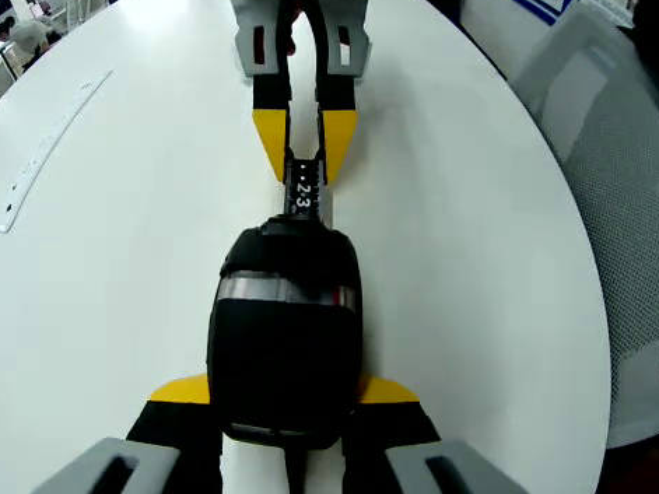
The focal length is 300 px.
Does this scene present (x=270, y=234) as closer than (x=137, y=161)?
Yes

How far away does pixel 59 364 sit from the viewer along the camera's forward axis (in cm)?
12.4

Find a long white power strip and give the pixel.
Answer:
(44, 154)

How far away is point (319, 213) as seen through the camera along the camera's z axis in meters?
0.176

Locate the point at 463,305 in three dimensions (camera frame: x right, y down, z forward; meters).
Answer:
(0.081, 0.035, 0.163)

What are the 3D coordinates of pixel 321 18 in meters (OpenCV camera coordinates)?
(-0.001, -0.141, 0.144)

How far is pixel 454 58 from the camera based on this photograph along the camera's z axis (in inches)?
12.53

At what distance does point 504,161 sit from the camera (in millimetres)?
225

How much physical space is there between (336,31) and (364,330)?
0.176 meters

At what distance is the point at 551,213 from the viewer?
0.665 feet

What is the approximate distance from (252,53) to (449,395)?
22.8cm

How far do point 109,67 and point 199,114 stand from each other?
291 mm

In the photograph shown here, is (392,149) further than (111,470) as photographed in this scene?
Yes

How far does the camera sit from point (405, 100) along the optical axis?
0.253 metres

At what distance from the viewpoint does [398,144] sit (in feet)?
0.725

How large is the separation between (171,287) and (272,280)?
110mm

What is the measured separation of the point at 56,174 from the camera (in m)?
0.201

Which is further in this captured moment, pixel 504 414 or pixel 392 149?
pixel 392 149
